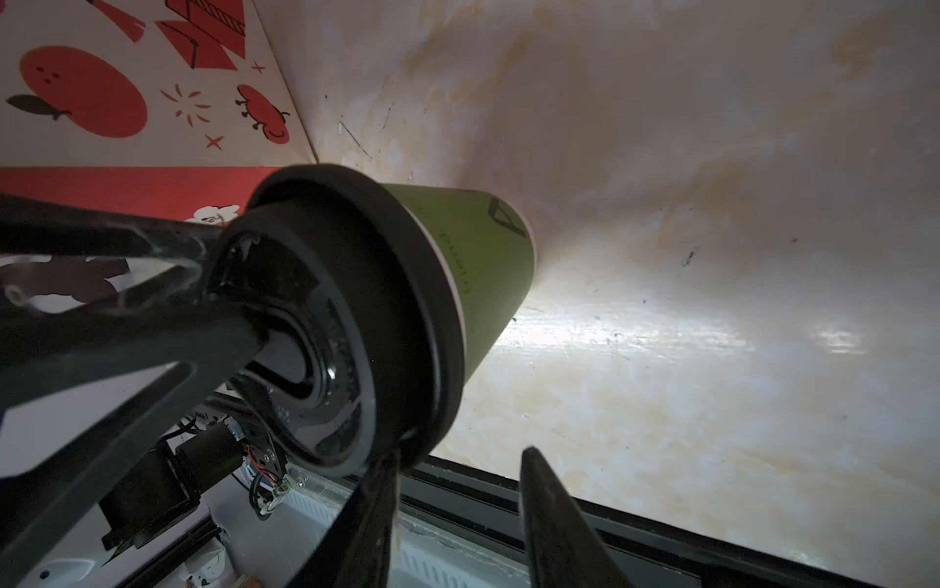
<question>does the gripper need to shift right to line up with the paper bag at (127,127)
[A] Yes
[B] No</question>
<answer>[B]</answer>
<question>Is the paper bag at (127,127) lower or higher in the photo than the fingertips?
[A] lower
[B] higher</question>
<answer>[B]</answer>
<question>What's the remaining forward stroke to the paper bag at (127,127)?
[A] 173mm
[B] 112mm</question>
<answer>[B]</answer>
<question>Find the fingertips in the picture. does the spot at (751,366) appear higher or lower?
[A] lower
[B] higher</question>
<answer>[B]</answer>
